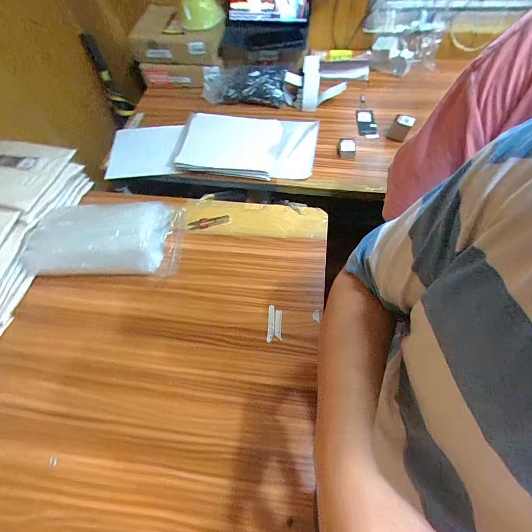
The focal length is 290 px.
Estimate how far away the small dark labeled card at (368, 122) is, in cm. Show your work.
Edge pixels: (364, 109), (369, 138)
Actual size: about 8.9 cm
Size in the image = sqrt((369 - 364)^2 + (138 - 109)^2) = 29 px
Distance = focal length * actual size / size in the image = 290 * 8.9 / 29 = 89.0 cm
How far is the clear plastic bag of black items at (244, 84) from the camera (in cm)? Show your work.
Edge pixels: (203, 91), (297, 91)
Actual size: about 30.6 cm
Size in the image = 297 - 203 = 94 px
Distance = focal length * actual size / size in the image = 290 * 30.6 / 94 = 94.4 cm
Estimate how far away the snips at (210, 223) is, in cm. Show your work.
Edge pixels: (186, 225), (229, 219)
Actual size: about 10.9 cm
Size in the image = sqrt((229 - 186)^2 + (225 - 219)^2) = 43 px
Distance = focal length * actual size / size in the image = 290 * 10.9 / 43 = 73.5 cm
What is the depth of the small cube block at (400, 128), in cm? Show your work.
Edge pixels: (408, 115), (393, 140)
Actual size: about 8.5 cm
Size in the image = sqrt((408 - 393)^2 + (140 - 115)^2) = 29 px
Distance = focal length * actual size / size in the image = 290 * 8.5 / 29 = 85.0 cm
